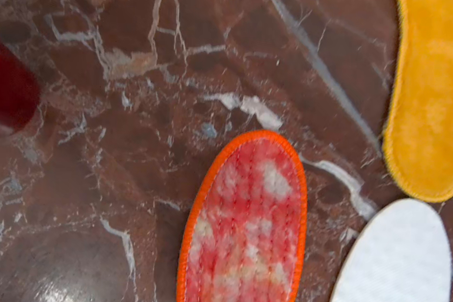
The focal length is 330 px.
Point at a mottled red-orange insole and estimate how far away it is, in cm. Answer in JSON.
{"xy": [240, 260], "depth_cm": 19.2}
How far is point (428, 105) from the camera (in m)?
0.220
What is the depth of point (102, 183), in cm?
19.6
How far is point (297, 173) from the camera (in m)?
0.203
